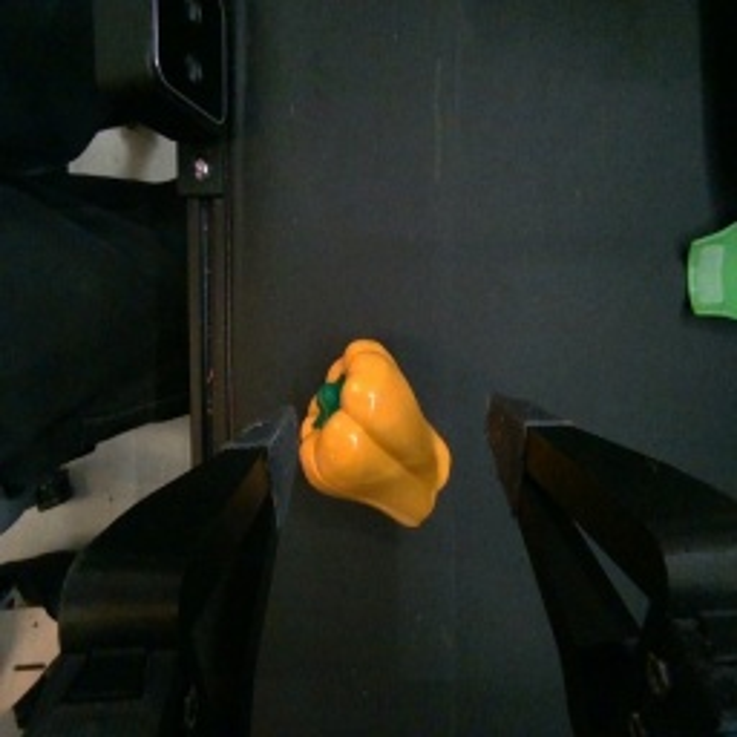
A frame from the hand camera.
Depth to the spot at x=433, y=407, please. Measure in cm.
Around 21.6 cm.

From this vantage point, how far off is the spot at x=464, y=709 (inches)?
Close to 8.7 in.

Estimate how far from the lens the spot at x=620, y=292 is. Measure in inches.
It's 8.3 in away.

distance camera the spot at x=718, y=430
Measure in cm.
Around 21.1 cm.

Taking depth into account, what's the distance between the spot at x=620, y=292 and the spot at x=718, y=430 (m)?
My estimate is 0.067 m.

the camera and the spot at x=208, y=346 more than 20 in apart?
No.

